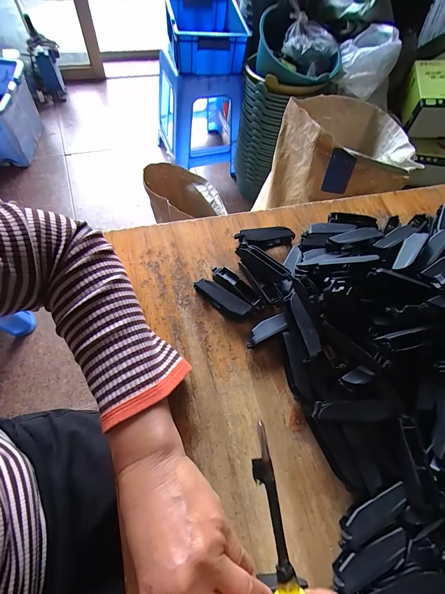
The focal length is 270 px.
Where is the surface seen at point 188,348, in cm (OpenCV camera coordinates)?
(-3.6, 5.4, 28.8)

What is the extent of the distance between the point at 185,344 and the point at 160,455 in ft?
0.363

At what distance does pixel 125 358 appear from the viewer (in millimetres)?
224

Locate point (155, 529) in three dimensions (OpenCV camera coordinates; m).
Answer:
(-0.043, 0.148, 0.175)

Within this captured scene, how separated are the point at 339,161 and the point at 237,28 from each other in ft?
3.549

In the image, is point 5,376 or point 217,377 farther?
point 5,376

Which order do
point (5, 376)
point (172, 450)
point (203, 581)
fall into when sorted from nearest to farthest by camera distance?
point (203, 581) < point (172, 450) < point (5, 376)

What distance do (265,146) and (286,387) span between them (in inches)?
43.39

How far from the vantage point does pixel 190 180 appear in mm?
671

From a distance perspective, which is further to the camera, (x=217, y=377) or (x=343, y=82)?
(x=343, y=82)

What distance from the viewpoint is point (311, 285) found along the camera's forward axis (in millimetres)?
297

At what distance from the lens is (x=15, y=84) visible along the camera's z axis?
3.841 ft

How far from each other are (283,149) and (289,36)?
57.0 cm

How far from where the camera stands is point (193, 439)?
25.4 cm

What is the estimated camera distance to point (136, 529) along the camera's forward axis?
0.177 metres

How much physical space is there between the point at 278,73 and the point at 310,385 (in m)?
1.058

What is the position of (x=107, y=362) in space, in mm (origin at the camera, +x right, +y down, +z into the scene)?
(-93, 53, 223)

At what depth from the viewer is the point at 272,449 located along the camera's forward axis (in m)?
0.258

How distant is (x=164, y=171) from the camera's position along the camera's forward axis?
682 mm

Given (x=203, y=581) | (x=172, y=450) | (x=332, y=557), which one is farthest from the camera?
(x=332, y=557)

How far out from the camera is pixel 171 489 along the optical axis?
191 millimetres

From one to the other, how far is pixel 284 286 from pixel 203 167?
4.153 feet
